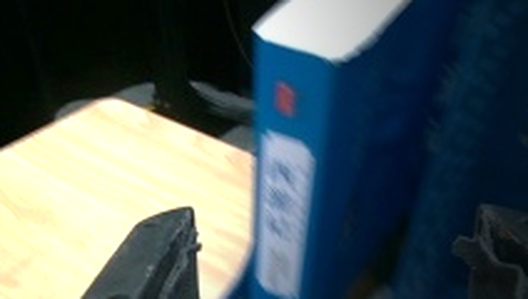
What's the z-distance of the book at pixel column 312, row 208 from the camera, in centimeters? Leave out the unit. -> 21.1
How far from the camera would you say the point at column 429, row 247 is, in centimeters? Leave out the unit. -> 30.1
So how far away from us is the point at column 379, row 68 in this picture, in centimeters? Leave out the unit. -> 21.3
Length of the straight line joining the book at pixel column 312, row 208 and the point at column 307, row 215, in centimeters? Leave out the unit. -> 0.5
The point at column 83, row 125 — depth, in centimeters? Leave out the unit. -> 61.2
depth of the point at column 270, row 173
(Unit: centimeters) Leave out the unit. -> 21.3
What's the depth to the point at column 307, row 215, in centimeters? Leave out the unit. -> 21.4
